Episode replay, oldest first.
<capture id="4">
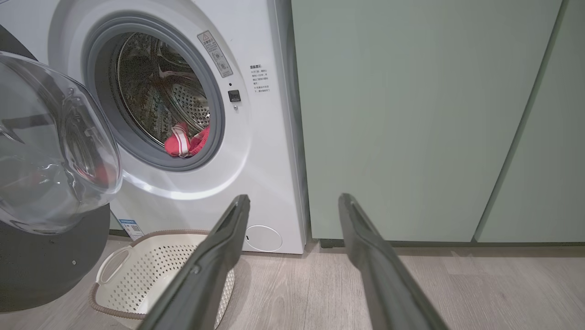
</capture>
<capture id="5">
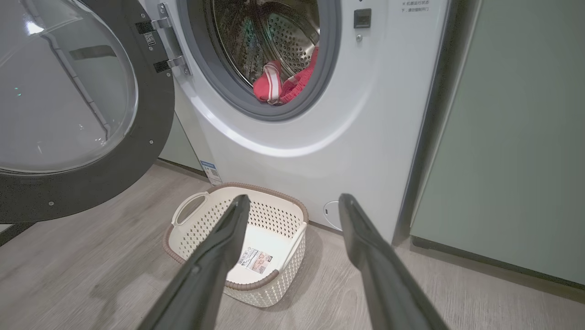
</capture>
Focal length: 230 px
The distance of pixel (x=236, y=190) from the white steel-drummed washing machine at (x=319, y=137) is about 296 millimetres.
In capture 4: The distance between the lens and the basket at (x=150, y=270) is 683 millimetres.
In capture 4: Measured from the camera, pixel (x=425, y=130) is 457 millimetres away.
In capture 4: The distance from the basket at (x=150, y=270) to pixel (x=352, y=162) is 678 millimetres.
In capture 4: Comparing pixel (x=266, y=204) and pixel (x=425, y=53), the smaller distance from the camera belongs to pixel (x=425, y=53).
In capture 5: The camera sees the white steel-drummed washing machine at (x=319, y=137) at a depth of 469 millimetres.
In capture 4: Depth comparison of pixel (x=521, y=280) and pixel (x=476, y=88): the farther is pixel (x=521, y=280).
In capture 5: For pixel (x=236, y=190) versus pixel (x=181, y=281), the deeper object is pixel (x=236, y=190).
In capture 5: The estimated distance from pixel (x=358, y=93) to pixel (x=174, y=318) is 394 millimetres.
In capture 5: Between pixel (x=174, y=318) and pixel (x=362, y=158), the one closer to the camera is pixel (x=174, y=318).
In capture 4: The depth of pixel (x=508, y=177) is 488 millimetres.
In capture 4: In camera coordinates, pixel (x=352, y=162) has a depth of 517 millimetres.
